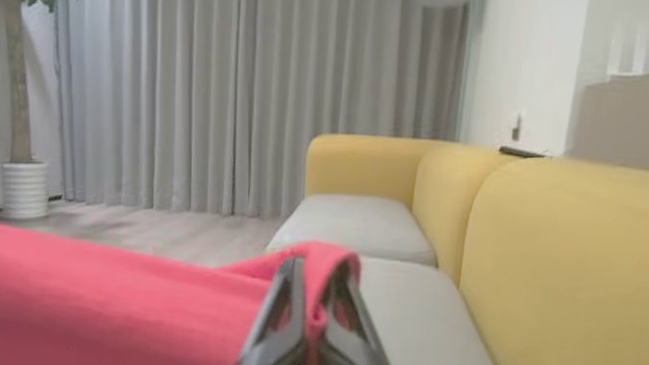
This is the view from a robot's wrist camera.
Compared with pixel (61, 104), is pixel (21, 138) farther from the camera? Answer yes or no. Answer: no
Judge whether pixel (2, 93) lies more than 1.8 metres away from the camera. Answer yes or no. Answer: yes
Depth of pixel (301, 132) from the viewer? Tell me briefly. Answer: Looks like 3.46 metres.
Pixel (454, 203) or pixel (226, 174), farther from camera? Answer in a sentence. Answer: I'd go with pixel (226, 174).
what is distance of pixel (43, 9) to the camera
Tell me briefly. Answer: Somewhere near 3.43 metres.
